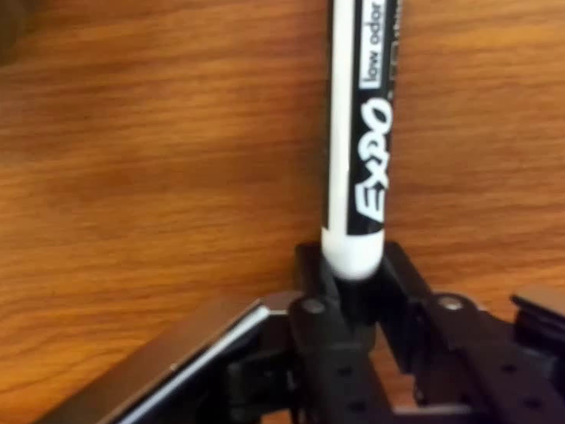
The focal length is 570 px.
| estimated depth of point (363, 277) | 15.2 centimeters |
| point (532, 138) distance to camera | 16.4 centimeters |
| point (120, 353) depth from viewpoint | 19.4 centimeters |
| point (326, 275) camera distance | 14.6 centimeters |
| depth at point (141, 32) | 15.5 centimeters |
